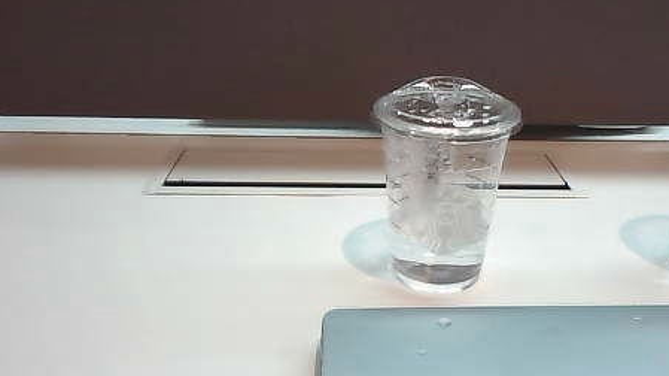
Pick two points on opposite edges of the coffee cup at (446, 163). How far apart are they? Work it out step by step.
Physical span ≈ 14.6 cm
Edge pixels: (446, 76), (446, 291)
Span in pixels = 291 - 76 = 215 px
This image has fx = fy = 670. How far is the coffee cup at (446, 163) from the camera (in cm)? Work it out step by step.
Distance = focal length * physical span / span in pixels = 670 * 14.6 / 215 = 45.5 cm
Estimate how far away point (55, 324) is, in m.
0.416
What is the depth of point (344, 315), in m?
0.398
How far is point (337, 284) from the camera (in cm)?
46.7
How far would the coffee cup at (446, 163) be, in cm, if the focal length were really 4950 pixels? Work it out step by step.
Distance = focal length * physical span / span in pixels = 4950 * 14.6 / 215 = 336.1 cm
